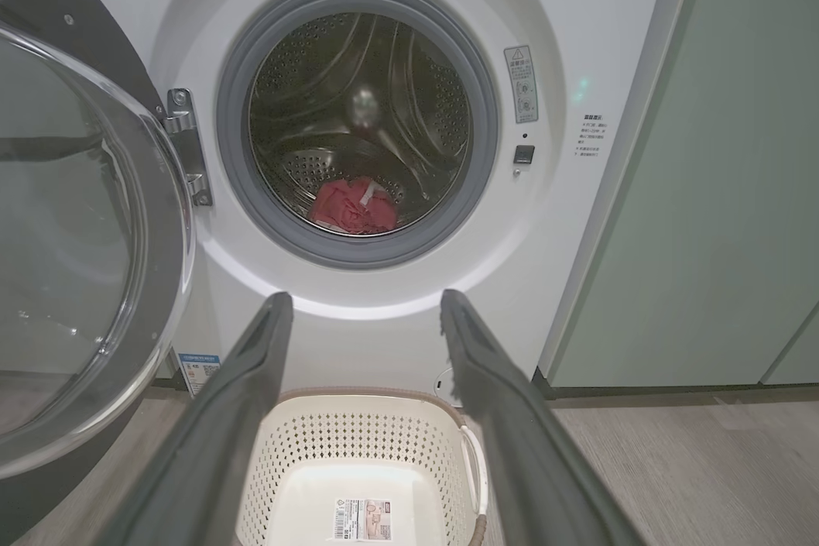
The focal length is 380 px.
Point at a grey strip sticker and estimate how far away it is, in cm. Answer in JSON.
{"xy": [522, 84], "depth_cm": 41.6}
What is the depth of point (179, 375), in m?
0.70
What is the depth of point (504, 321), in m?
0.58
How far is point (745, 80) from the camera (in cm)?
40.4
